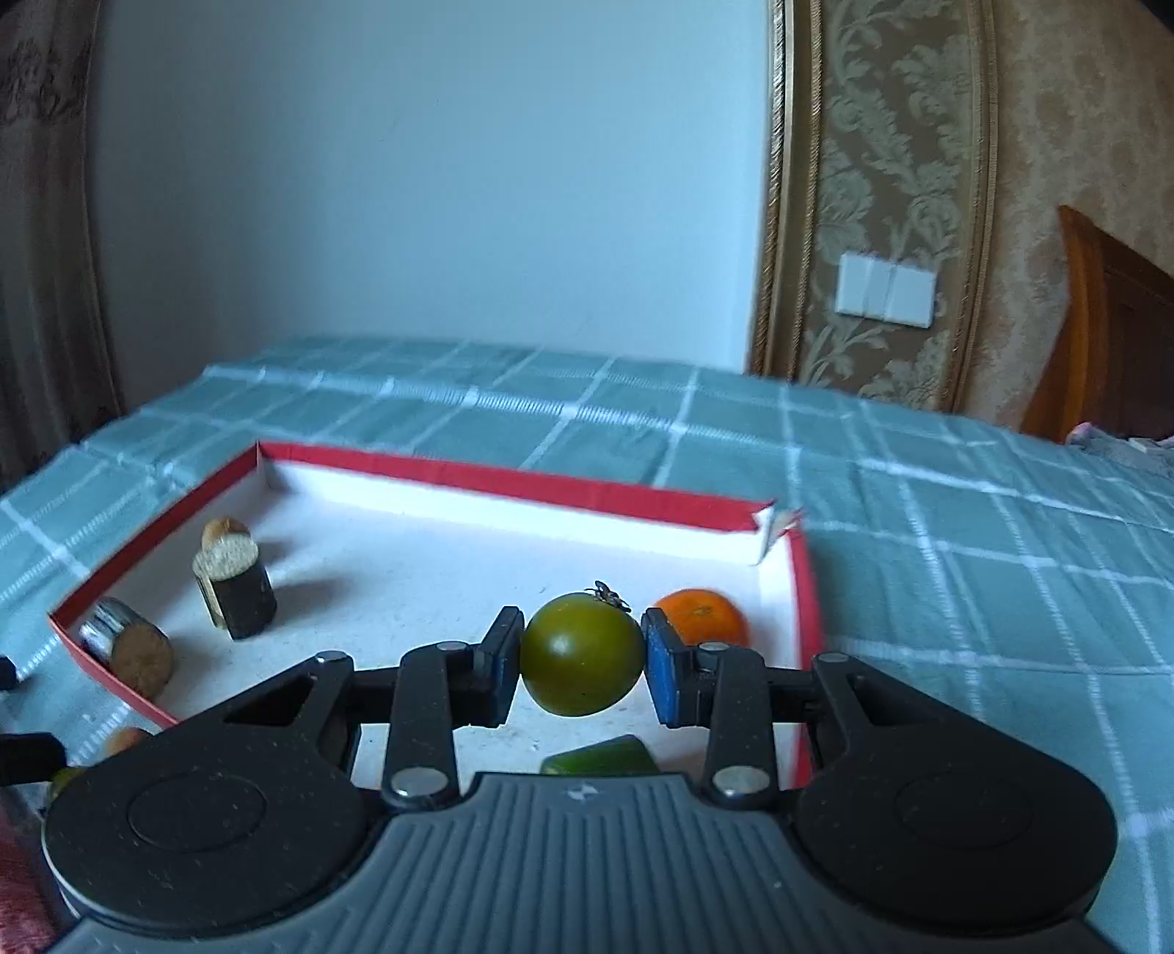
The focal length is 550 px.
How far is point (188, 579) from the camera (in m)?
0.240
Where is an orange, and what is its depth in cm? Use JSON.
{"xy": [698, 614], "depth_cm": 19.6}
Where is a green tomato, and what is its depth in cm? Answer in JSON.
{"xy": [580, 643], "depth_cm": 12.3}
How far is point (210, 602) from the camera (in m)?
0.202
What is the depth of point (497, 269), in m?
0.782
